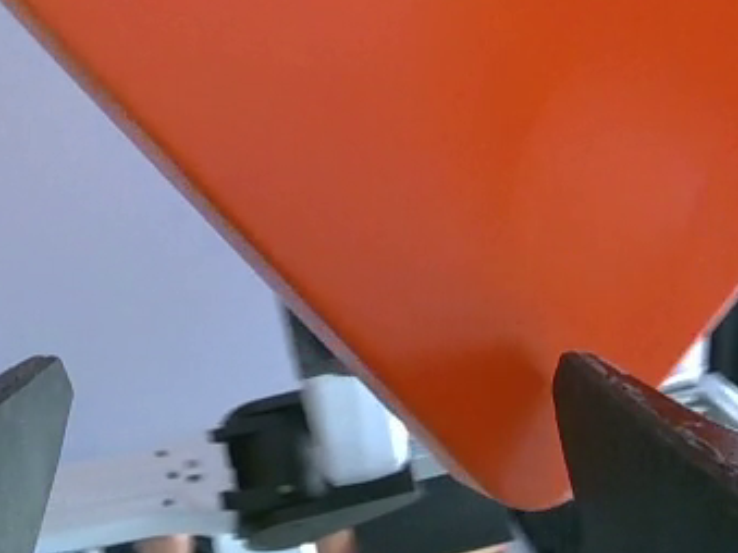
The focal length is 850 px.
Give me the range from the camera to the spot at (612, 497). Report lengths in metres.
0.122 metres from the camera.
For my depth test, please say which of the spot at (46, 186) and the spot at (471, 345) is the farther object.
The spot at (46, 186) is further.
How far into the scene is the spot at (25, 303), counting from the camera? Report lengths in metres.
Roughly 0.830 metres.
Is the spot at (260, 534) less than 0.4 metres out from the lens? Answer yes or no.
No
